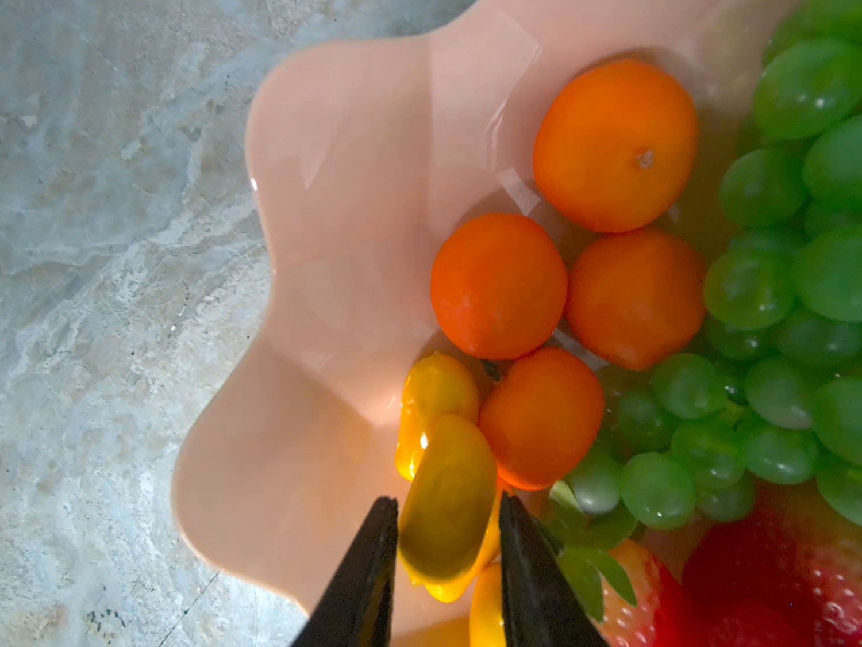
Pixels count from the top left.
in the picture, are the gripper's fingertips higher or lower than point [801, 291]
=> lower
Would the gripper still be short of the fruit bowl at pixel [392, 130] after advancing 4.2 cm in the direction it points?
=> yes
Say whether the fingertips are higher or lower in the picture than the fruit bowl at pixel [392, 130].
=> lower
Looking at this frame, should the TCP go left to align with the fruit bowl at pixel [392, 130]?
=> yes
